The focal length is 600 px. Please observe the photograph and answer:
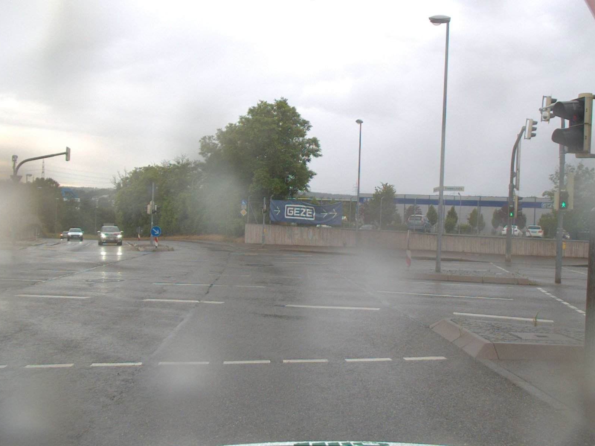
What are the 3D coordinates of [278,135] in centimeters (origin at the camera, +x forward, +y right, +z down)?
(4761, -149, -666)

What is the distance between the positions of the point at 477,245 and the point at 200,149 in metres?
31.9

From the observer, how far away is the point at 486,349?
7119 millimetres

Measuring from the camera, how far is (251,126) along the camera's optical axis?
49218mm

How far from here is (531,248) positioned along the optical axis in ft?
109

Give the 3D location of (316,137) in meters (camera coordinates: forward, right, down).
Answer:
(50.92, 1.58, -6.93)

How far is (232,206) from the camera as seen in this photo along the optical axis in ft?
179

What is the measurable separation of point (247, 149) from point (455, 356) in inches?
1722

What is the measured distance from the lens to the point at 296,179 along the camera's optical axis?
4905 cm

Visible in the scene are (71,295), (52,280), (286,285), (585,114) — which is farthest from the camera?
(52,280)

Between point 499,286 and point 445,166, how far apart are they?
4800mm

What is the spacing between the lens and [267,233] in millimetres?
45225

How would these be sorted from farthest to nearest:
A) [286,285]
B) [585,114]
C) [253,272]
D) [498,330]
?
[253,272], [286,285], [498,330], [585,114]

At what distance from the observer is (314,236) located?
138 feet

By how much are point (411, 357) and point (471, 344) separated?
3.20 feet

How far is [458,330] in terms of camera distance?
8194 mm

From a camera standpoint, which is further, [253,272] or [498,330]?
[253,272]

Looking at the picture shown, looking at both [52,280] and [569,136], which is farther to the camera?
[52,280]

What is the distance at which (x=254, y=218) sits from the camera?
4851 cm

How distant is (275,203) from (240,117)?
11.5 metres

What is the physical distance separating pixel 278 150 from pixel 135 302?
1423 inches

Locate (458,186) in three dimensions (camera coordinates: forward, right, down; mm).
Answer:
(19490, 5245, -1131)
